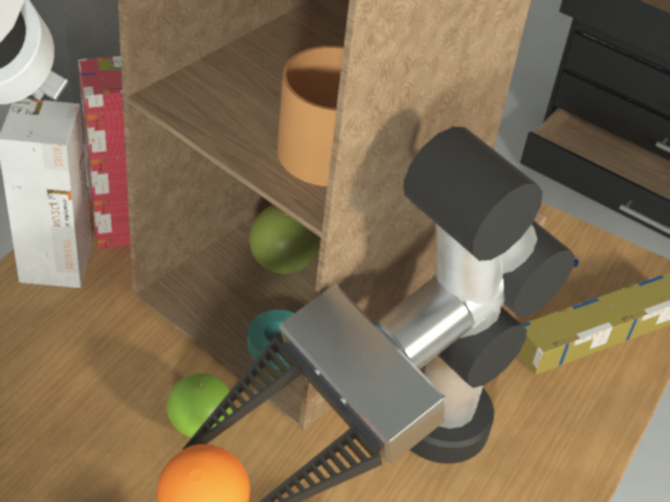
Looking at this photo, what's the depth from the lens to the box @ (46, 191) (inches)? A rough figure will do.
44 in.

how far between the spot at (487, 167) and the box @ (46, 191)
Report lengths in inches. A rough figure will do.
19 in.

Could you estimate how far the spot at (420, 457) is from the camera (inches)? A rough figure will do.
43 in.

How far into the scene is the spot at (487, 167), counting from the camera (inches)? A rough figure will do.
33 in.

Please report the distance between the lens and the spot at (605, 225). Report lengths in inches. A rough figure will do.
102 in.

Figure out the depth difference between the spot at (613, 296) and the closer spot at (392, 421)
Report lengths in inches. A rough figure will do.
14 in.

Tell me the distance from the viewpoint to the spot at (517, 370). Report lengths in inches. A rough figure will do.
47 in.

